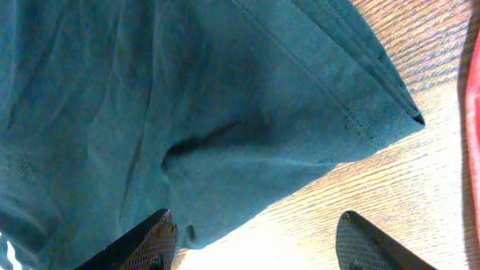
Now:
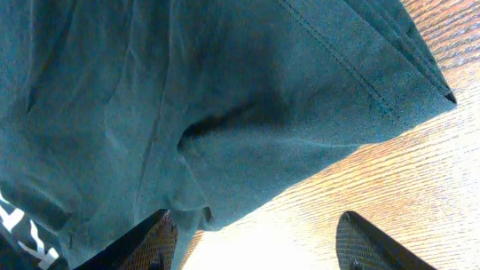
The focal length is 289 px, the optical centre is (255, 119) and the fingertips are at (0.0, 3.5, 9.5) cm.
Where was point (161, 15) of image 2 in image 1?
[145, 37]
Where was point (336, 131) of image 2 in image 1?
[314, 151]
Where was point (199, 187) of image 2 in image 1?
[182, 206]
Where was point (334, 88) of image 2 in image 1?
[312, 109]
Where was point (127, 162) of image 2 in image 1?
[110, 182]
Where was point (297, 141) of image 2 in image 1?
[278, 160]
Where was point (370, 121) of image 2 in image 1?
[346, 141]
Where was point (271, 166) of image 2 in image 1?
[253, 184]
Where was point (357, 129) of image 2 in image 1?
[334, 148]
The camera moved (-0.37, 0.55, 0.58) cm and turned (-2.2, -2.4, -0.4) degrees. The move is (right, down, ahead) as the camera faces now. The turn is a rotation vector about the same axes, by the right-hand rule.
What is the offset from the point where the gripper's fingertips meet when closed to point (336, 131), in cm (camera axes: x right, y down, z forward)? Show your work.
Match in image 1: (314, 151)
Lens distortion: small, but the parallax is too slight for a reliable depth
Depth ≈ 16.5 cm
Right of the camera = (x − centre x) × depth / focal length = (336 − 255) × 16.5 / 289 = 4.6 cm
Down from the camera = (y − centre y) × depth / focal length = (131 − 119) × 16.5 / 289 = 0.7 cm
Offset = (right, down, depth) − fingertips = (4.6, 0.7, 16.5) − (0.0, 3.5, 9.5) = (4.6, -2.8, 7.0) cm
Between the fingers? no
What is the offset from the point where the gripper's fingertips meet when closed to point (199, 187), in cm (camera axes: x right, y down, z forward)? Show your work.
Match in image 1: (182, 206)
Lens distortion: small
Corrected for the turn = (182, 206) rotated by (2.2, 2.4, 0.4) degrees = (195, 193)
Parallax in y = 193 − 187 = 6 px, too small to triangulate
Depth ≈ 21.5 cm
Right of the camera = (x − centre x) × depth / focal length = (199 − 255) × 21.5 / 289 = -4.2 cm
Down from the camera = (y − centre y) × depth / focal length = (187 − 119) × 21.5 / 289 = 5.1 cm
Offset = (right, down, depth) − fingertips = (-4.2, 5.1, 21.5) − (0.0, 3.5, 9.5) = (-4.2, 1.6, 12.0) cm
Between the fingers? no
